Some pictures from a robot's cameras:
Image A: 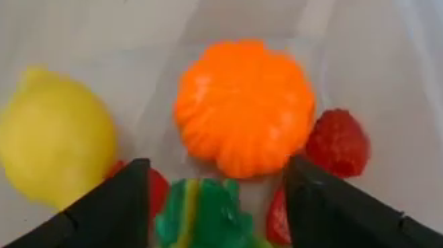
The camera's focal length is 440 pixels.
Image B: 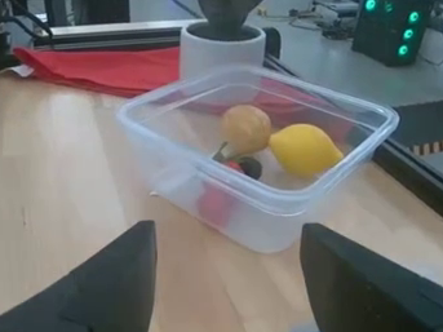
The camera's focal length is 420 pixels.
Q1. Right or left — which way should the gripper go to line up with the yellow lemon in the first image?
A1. Left.

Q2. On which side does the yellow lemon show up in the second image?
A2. Right.

